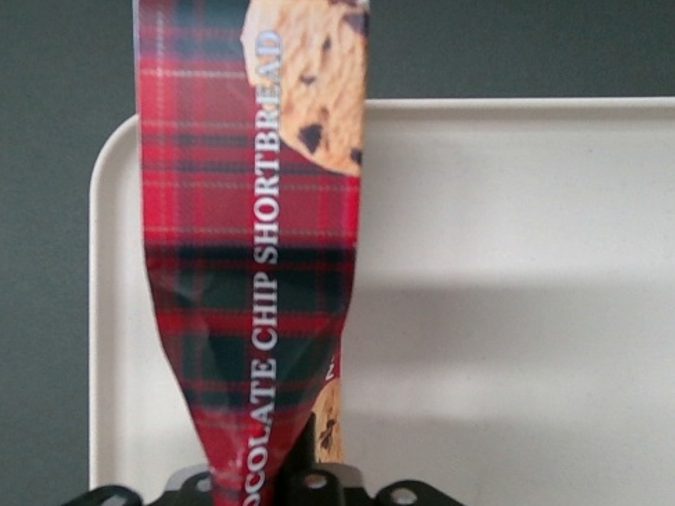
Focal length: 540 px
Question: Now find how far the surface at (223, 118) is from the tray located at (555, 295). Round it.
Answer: The surface at (223, 118) lies at a distance from the tray located at (555, 295) of about 16 cm.

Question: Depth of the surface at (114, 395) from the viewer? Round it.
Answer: From where the picture was taken, the surface at (114, 395) is about 22 cm away.

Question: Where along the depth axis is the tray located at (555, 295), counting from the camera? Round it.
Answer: Seen from the camera, the tray located at (555, 295) lies at a depth of 21 cm.

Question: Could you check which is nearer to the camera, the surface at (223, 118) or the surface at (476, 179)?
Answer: Between the surface at (223, 118) and the surface at (476, 179), the one that comes first in depth is the surface at (223, 118).

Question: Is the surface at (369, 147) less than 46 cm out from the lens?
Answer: yes

